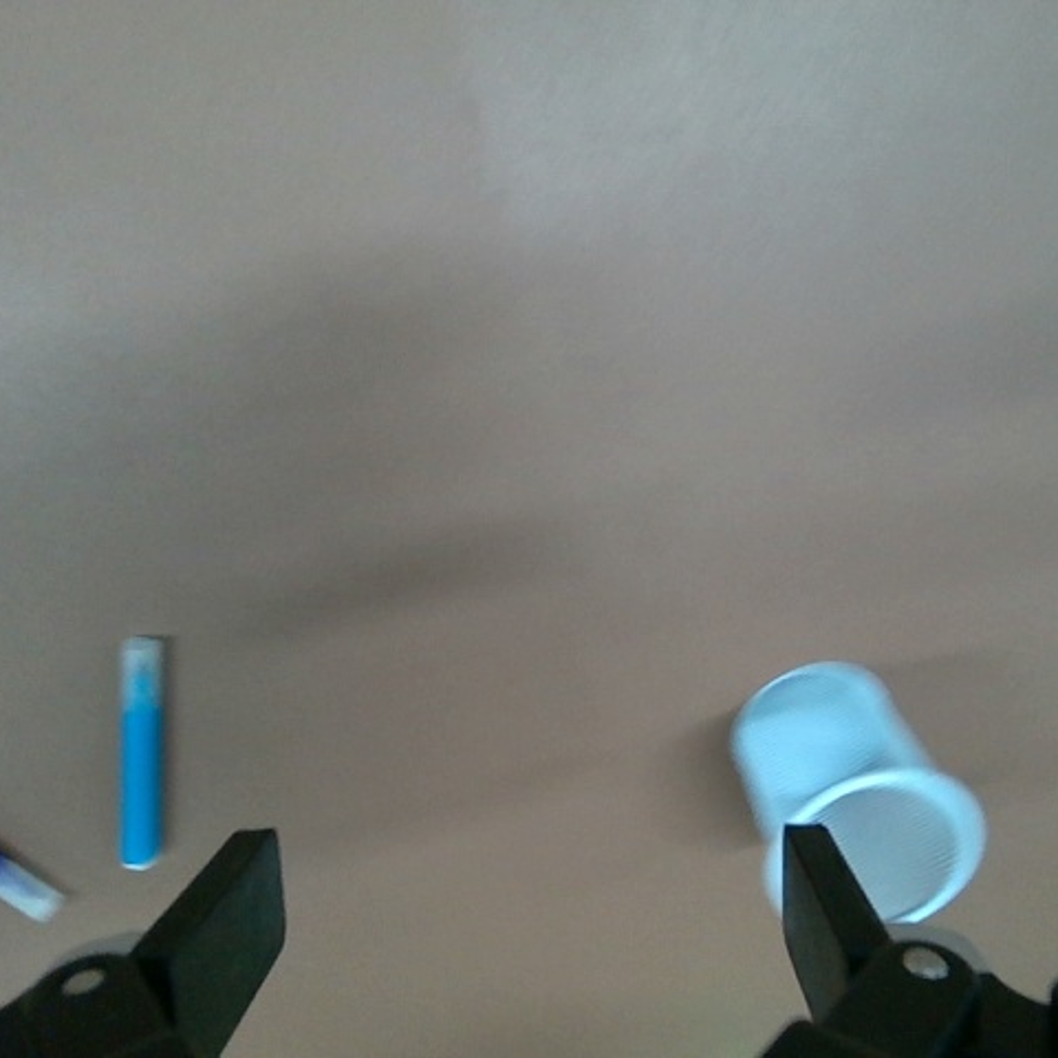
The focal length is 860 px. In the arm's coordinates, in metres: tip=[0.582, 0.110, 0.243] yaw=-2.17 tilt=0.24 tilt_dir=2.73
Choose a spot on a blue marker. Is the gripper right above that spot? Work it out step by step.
Blue marker: at (139, 810)
Spot straight below the gripper: (535, 477)
Error right in the image ≈ -0.207 m
Error up in the image ≈ -0.167 m
Image right, in the arm's axes = (cos(yaw), sin(yaw)) = (cos(-2.17), sin(-2.17)) = (-0.564, -0.826)
Image up, in the arm's axes = (-sin(yaw), cos(yaw)) = (0.826, -0.564)
Move = error right × image right + error up × image up = -0.207 × (-0.564, -0.826) + (-0.167) × (0.826, -0.564) = (-0.021, 0.265) m
Target = tip + move = (0.582, 0.110) + (-0.021, 0.265) = (0.561, 0.375) m
Distance to move = √((-0.021)² + 0.265²) = 0.266 m
Lined up (within 0.02 m)? 0.266 ≥ 0.02, so no
